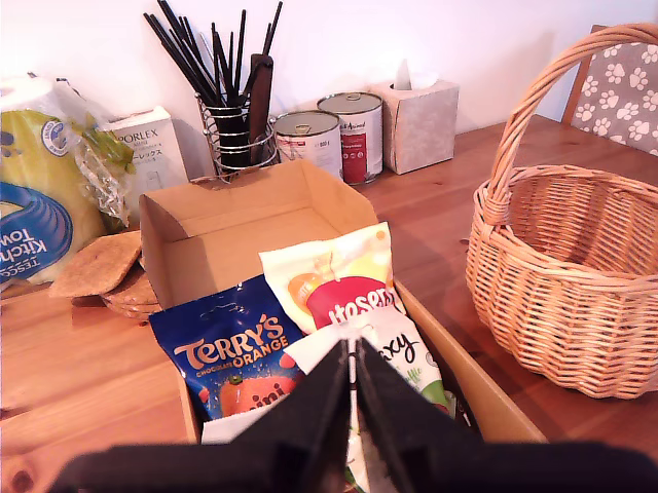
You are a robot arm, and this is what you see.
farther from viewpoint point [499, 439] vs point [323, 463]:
Point [499, 439]
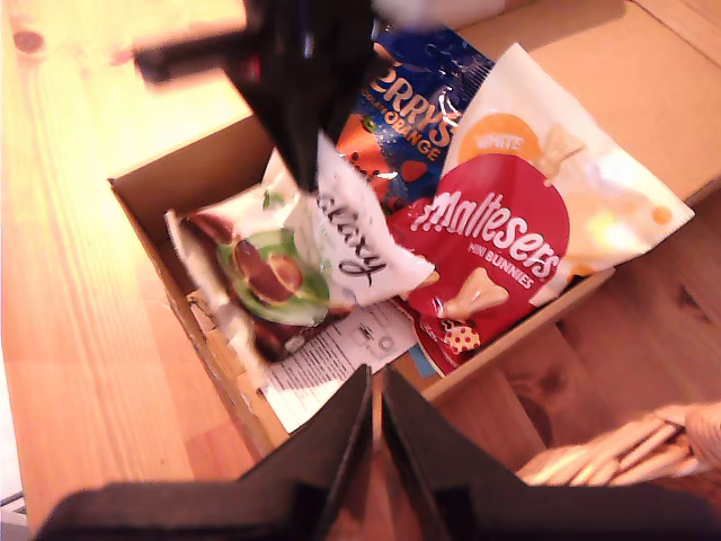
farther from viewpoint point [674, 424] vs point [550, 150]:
Point [550, 150]
